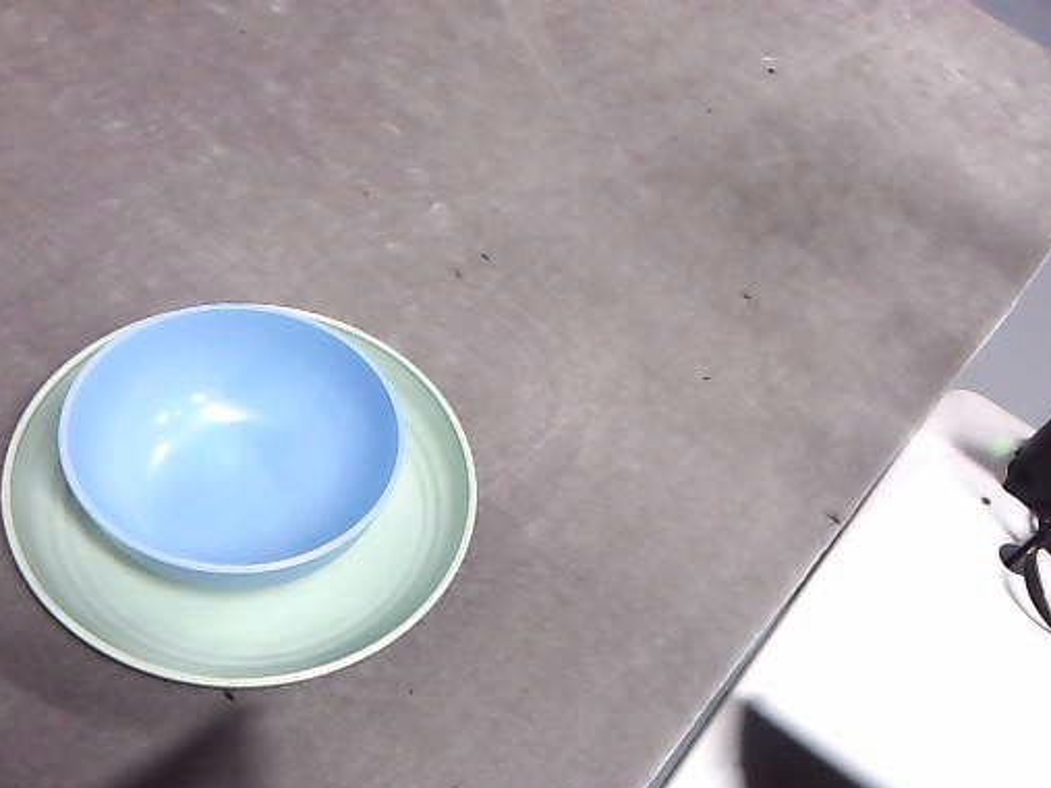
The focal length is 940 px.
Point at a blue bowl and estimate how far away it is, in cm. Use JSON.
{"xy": [233, 436], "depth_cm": 43.8}
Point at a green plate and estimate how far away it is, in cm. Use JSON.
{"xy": [305, 627], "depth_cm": 40.6}
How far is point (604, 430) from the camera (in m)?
0.504
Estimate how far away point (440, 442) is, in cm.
46.5
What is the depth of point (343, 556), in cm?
41.8
